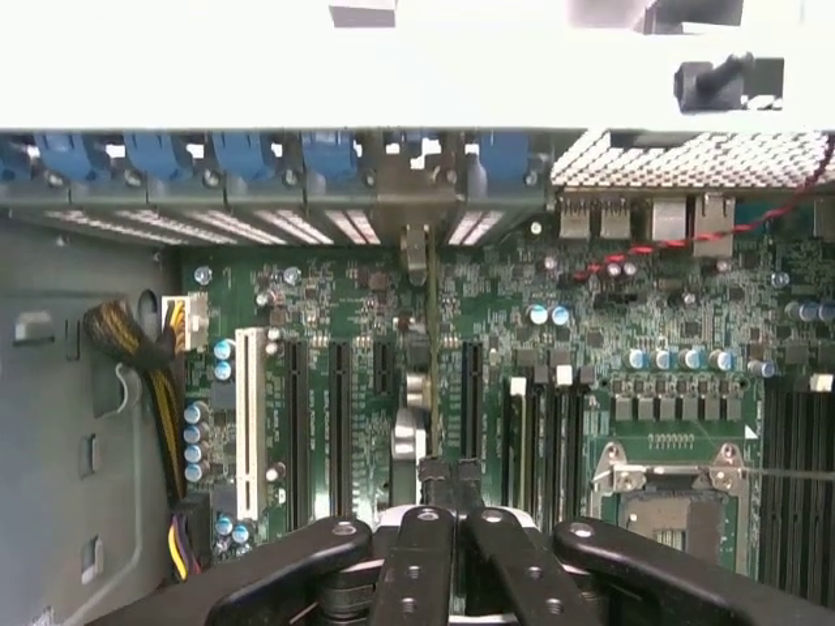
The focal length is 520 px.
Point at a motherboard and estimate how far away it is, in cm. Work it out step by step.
Position in the image: (604, 391)
Edge pixels: (185, 373), (767, 391)
Apparent size = sqrt((767 - 185)^2 + (391 - 373)^2) = 582 px
Actual size: about 27.5 cm
Depth = focal length * actual size / apparent size = 520 * 27.5 / 582 = 24.6 cm
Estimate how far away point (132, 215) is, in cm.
15.1
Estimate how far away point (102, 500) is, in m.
0.192
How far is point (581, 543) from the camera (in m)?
0.097
